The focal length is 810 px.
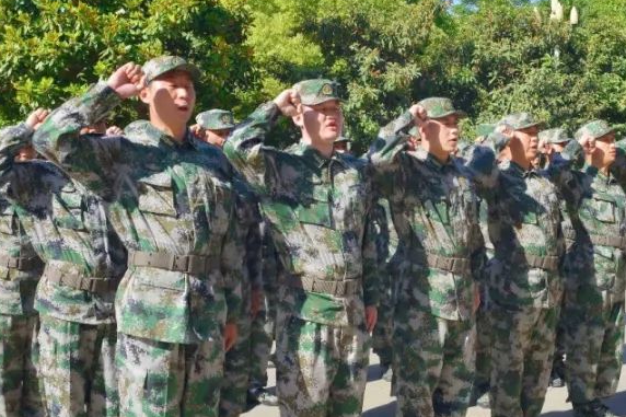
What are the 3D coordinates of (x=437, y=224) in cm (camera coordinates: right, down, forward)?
(66, 9, 428)

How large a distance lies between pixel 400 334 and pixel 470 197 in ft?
2.74

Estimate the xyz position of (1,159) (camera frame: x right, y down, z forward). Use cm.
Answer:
(-147, -24, 400)

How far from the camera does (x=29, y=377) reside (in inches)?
200

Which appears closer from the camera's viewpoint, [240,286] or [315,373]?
[315,373]

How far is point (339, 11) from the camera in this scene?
19775 mm

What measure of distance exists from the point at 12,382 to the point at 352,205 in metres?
2.50

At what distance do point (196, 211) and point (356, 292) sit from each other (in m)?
0.87

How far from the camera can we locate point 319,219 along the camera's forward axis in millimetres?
3795

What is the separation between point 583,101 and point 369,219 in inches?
681

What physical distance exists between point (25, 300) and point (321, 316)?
218 cm

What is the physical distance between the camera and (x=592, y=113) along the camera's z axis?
20171mm

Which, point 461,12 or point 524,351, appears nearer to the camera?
point 524,351

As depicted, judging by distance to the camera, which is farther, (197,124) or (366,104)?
(366,104)

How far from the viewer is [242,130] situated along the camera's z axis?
3.67m

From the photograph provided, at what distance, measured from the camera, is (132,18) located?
11.1 m

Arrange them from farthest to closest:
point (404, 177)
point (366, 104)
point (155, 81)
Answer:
point (366, 104) > point (404, 177) > point (155, 81)

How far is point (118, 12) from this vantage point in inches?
449

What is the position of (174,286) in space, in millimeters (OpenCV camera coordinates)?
(-564, 319, 3397)

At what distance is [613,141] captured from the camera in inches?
219

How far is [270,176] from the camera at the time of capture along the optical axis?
379 centimetres

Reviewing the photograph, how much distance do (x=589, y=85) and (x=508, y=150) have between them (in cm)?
1645

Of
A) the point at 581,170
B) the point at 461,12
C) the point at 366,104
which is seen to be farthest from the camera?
the point at 461,12
